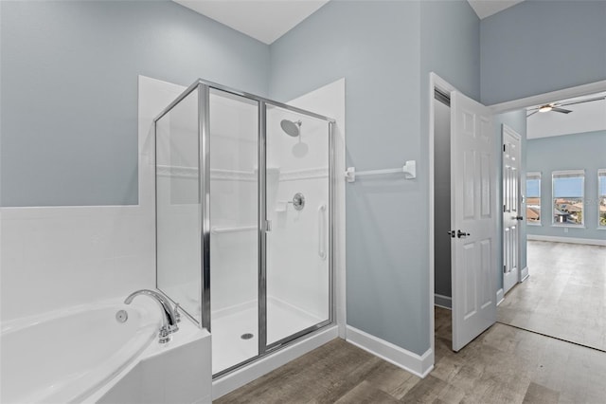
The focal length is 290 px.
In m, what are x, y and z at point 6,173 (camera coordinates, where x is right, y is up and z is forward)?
(-1.88, 0.18, 1.82)

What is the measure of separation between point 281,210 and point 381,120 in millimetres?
1083

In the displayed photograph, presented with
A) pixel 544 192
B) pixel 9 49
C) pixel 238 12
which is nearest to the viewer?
pixel 9 49

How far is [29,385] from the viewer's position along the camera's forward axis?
158cm

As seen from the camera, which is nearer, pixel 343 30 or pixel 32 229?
pixel 32 229

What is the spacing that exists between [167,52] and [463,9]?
2.63 meters

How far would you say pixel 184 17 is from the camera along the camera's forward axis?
2641 mm

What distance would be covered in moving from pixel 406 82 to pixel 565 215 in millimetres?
8693

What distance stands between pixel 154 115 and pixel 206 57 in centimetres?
83

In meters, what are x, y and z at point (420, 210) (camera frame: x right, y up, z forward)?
(0.83, -0.06, 2.04)

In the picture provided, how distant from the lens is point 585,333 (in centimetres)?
260

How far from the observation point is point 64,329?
1.82 m

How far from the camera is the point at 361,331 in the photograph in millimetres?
2373

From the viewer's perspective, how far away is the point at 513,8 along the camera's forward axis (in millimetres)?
2584

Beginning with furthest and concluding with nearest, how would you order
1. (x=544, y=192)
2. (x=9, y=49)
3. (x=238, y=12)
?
(x=544, y=192) > (x=238, y=12) > (x=9, y=49)

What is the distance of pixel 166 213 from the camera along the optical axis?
7.43 feet

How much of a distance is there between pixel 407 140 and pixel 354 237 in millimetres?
886

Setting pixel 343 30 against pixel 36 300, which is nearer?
pixel 36 300

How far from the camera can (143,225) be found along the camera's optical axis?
235 cm

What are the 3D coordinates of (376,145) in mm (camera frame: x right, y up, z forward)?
(582, 447, 2277)

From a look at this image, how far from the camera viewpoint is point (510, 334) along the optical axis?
2609 mm

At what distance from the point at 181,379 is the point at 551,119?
816cm

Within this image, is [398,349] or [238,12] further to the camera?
[238,12]
